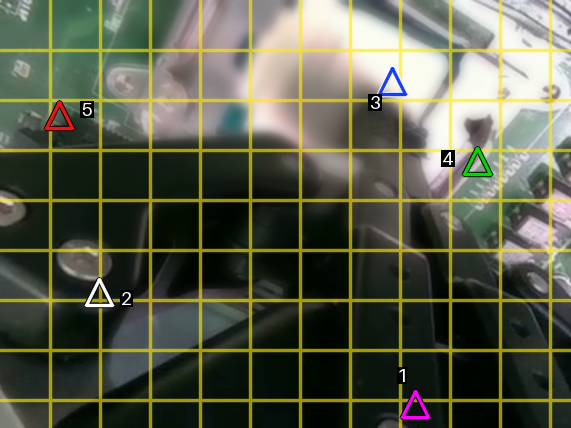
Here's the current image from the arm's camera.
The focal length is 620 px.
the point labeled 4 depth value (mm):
154
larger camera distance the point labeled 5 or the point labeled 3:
point labeled 5
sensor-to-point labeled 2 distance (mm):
71
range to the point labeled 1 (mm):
69
